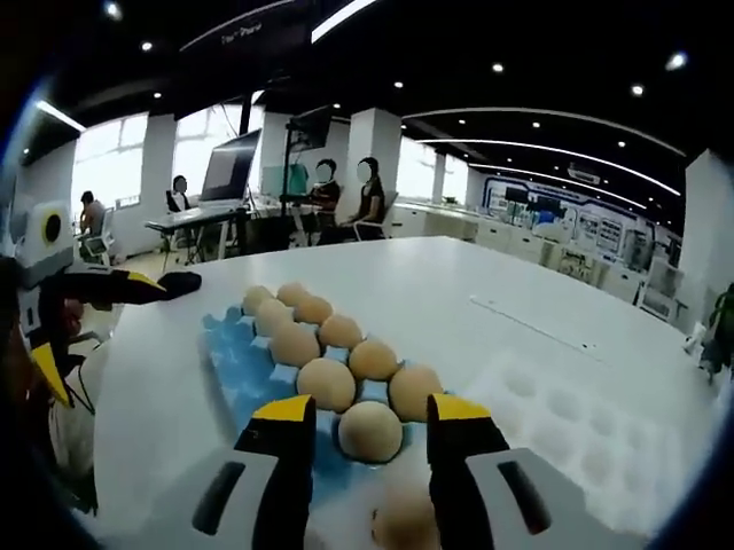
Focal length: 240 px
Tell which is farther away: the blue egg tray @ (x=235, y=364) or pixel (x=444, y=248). pixel (x=444, y=248)
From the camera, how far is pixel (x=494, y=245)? That's 2.41 m.
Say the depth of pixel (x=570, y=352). 0.27 m, roughly.
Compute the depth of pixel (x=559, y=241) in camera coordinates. 2.09 m, roughly.
